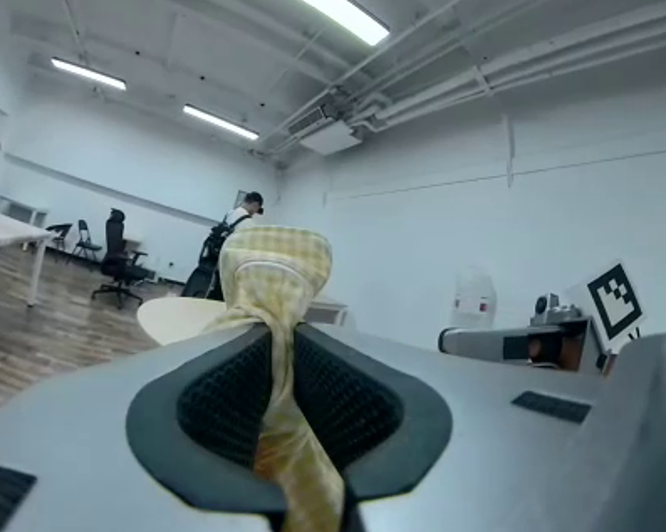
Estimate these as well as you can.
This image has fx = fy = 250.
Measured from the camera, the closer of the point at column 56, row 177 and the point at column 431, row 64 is the point at column 431, row 64.
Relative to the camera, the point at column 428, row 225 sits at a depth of 2.72 m.
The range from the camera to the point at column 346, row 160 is 4.03 m.
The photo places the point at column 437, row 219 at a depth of 2.65 m.
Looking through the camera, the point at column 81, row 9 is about 1.12 m away.
